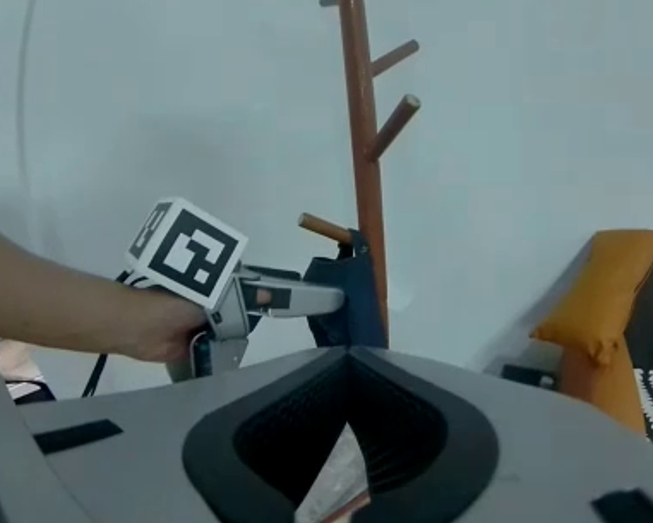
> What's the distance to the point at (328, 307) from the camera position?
around 29.1cm
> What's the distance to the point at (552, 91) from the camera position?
around 35.9cm
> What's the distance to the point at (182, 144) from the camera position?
around 45.7cm
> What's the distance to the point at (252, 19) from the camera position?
around 44.1cm
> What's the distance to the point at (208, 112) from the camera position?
around 46.4cm
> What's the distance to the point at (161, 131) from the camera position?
around 42.9cm
